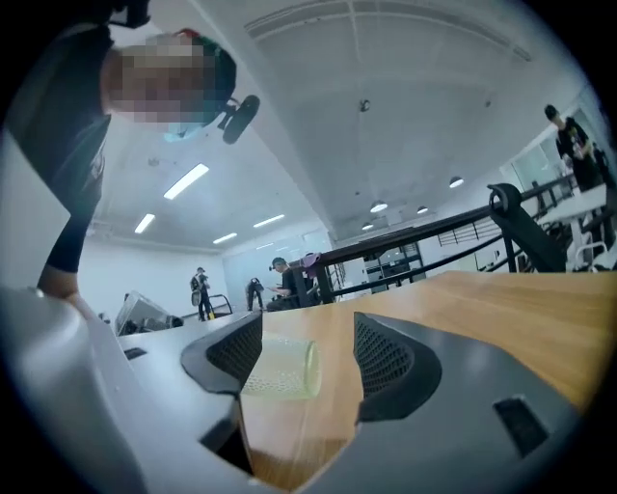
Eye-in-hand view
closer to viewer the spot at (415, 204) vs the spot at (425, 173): The spot at (425, 173).
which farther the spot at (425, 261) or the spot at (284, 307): The spot at (425, 261).
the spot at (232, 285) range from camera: 630 cm.
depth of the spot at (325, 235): 572 cm.
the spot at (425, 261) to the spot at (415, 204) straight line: 269 cm.
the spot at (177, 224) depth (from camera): 409 cm.
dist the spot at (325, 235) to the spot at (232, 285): 486 cm.
